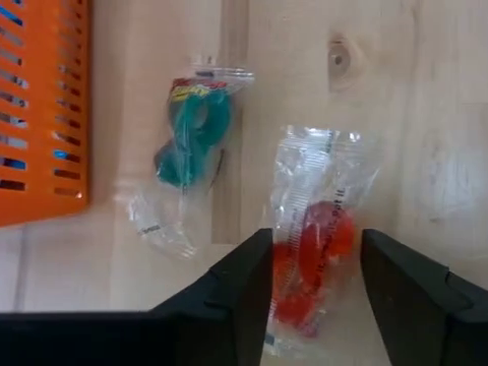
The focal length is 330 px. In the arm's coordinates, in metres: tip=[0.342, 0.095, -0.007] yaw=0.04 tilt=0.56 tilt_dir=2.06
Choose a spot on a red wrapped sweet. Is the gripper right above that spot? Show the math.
Red wrapped sweet: pixel (311, 239)
Where the gripper would land: (320, 243)
Offset right in the picture ~ -0.002 m
Offset up in the picture ~ 0.001 m
Picture right, in the arm's axes = (cos(yaw), sin(yaw)) = (cos(0.04), sin(0.04)) = (0.999, 0.040)
Picture up, in the arm's axes = (-sin(yaw), cos(yaw)) = (-0.040, 0.999)
Move = offset right * picture right + offset up * picture up = -0.002 * (0.999, 0.040) + 0.001 * (-0.040, 0.999) = (-0.002, 0.001) m
New position = tip + move = (0.342, 0.095) + (-0.002, 0.001) = (0.340, 0.096) m
Length of the move = sqrt((-0.002)**2 + 0.001**2) = 0.002 m
Lined up (within 0.02 m)? 0.002 < 0.02, so yes
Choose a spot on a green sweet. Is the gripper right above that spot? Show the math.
Green sweet: pixel (194, 128)
Where the gripper would land: (320, 243)
Offset right in the picture ~ -0.042 m
Offset up in the picture ~ 0.040 m
Picture right, in the arm's axes = (cos(yaw), sin(yaw)) = (cos(0.04), sin(0.04)) = (0.999, 0.040)
Picture up, in the arm's axes = (-sin(yaw), cos(yaw)) = (-0.040, 0.999)
Move = offset right * picture right + offset up * picture up = -0.042 * (0.999, 0.040) + 0.040 * (-0.040, 0.999) = (-0.044, 0.038) m
New position = tip + move = (0.342, 0.095) + (-0.044, 0.038) = (0.298, 0.133) m
Length of the move = sqrt((-0.044)**2 + 0.038**2) = 0.058 m
Lined up (within 0.02 m)? 0.058 >= 0.02, so no
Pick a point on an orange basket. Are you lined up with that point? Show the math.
Orange basket: pixel (22, 102)
Where the gripper would land: (320, 243)
Offset right in the picture ~ -0.093 m
Offset up in the picture ~ 0.047 m
Picture right, in the arm's axes = (cos(yaw), sin(yaw)) = (cos(0.04), sin(0.04)) = (0.999, 0.040)
Picture up, in the arm's axes = (-sin(yaw), cos(yaw)) = (-0.040, 0.999)
Move = offset right * picture right + offset up * picture up = -0.093 * (0.999, 0.040) + 0.047 * (-0.040, 0.999) = (-0.095, 0.043) m
New position = tip + move = (0.342, 0.095) + (-0.095, 0.043) = (0.247, 0.138) m
Length of the move = sqrt((-0.095)**2 + 0.043**2) = 0.104 m
Lined up (within 0.02 m)? 0.104 >= 0.02, so no
